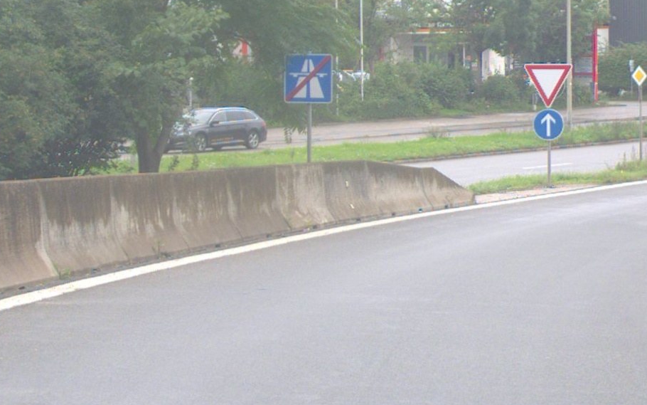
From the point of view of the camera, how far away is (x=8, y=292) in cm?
2131

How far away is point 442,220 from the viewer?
3780 cm

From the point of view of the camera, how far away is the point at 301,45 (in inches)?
1649

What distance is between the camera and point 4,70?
32010mm

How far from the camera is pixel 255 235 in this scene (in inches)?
1271

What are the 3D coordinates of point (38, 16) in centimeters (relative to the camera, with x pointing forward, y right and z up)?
(3296, -385, 250)

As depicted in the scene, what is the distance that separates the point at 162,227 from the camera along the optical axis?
91.8 feet

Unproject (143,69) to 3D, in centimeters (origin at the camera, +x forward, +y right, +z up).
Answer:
(3378, -250, 183)

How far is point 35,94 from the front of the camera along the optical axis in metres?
31.9

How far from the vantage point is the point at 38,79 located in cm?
3278

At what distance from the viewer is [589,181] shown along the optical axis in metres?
55.3

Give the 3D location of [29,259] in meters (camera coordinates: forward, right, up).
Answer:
(22.53, -2.72, -0.52)
